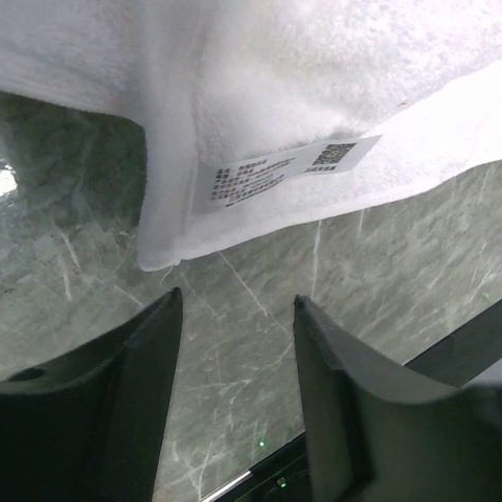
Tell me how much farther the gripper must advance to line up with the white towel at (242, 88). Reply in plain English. The along-axis distance from the fingertips to the white towel works out to 4.0 centimetres.
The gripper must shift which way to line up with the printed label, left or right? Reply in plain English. Relative to the gripper, the printed label is on the right.
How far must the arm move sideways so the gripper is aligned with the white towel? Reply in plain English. The lateral move that lines the hand up with the white towel is 0.2 centimetres right.
